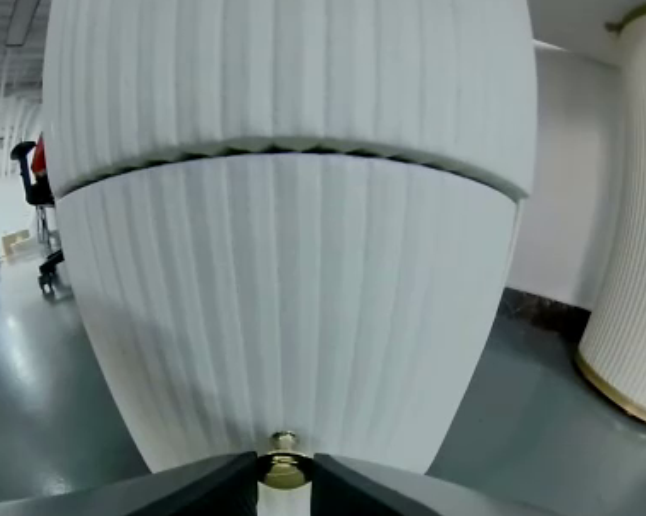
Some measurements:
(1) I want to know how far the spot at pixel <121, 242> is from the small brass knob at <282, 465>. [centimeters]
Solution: Somewhere around 11.0 centimeters.
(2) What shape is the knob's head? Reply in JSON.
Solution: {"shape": "round"}
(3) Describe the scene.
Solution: A large white, vertically ribbed surface fills most of the view, with a round brass knob held between dark gripper fingers in front of it. Behind it are a shiny grey floor, a white wall with a dark baseboard, and a ribbed white column with gold trim on the right. Part of a black office chair shows at the left.
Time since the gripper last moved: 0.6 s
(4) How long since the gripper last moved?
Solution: The gripper last moved 0.6 s ago.
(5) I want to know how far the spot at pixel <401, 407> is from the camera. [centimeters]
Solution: It's about 10.4 centimeters away.
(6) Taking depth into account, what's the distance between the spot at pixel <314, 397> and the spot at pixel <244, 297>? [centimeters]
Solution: I'd say 5.1 centimeters.
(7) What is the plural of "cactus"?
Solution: Cacti or cactuses
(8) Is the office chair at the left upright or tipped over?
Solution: Upright
